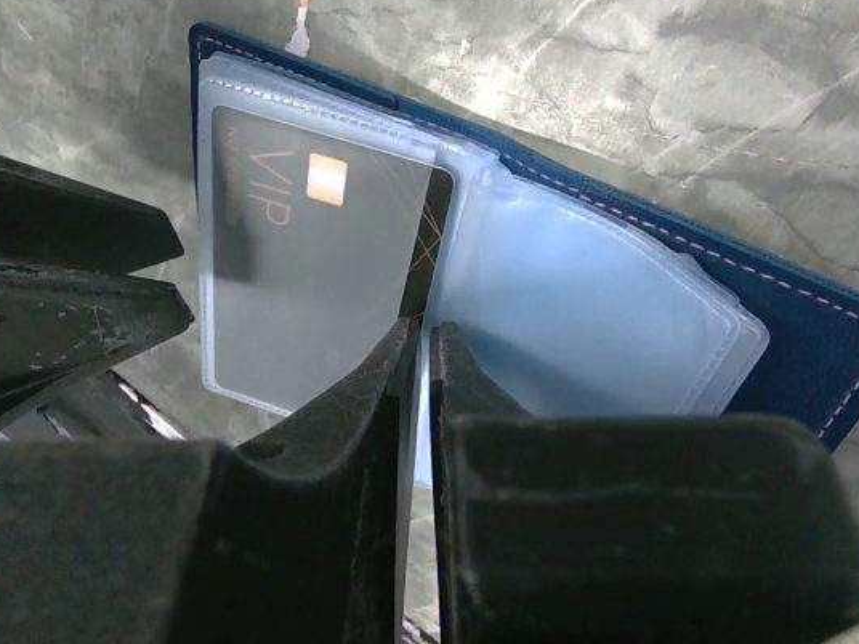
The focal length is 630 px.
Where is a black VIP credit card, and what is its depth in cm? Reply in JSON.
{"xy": [327, 223], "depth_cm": 14.0}
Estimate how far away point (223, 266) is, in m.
0.153
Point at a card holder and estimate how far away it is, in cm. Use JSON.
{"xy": [840, 343], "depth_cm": 10.8}
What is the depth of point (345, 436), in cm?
8.0
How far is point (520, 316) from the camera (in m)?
0.130
